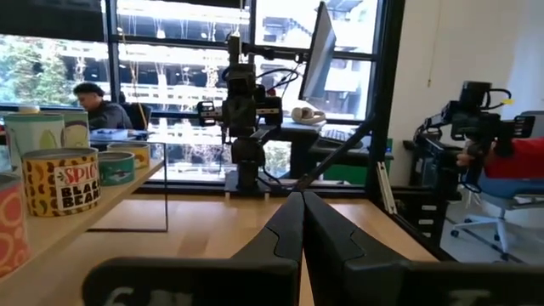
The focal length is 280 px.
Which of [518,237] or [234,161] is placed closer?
[234,161]

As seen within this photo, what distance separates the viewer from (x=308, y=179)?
0.78 meters

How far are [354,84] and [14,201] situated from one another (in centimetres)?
361.1

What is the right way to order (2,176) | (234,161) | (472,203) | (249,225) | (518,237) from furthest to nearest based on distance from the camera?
(472,203) → (518,237) → (234,161) → (249,225) → (2,176)

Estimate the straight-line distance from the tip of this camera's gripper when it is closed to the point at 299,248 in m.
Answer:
0.05

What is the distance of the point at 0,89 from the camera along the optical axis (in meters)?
3.06

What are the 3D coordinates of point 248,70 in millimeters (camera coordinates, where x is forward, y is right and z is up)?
(629, -59, 194)

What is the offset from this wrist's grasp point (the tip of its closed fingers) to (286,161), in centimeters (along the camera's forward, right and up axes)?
(128.2, 5.2, -1.2)

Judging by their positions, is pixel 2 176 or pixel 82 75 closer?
pixel 2 176

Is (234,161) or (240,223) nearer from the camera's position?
(240,223)

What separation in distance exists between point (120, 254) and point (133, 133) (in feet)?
6.58

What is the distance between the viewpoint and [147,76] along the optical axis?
10.513 ft

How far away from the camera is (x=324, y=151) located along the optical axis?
46.98 inches

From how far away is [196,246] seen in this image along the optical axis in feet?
1.65

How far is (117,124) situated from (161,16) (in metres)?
1.42

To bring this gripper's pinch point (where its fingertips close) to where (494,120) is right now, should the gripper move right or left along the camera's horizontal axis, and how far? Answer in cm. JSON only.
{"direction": "right", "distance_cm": 50.0}

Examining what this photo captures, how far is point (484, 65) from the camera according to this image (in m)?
2.98

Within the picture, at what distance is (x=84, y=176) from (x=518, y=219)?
338.8cm

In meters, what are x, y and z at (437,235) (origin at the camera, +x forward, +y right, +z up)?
(0.828, 0.494, -0.243)

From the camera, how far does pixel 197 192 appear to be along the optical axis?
0.77 meters

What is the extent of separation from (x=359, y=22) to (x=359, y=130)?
3.02 metres

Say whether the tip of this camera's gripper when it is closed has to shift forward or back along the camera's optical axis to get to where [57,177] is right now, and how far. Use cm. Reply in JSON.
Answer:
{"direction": "forward", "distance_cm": 15.0}

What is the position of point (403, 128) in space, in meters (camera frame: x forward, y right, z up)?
(3.199, 1.503, 0.315)

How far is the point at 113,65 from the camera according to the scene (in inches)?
123.77

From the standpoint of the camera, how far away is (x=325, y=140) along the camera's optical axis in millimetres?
1275

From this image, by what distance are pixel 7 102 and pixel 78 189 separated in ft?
13.20

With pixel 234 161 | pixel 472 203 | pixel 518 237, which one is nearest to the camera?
pixel 234 161
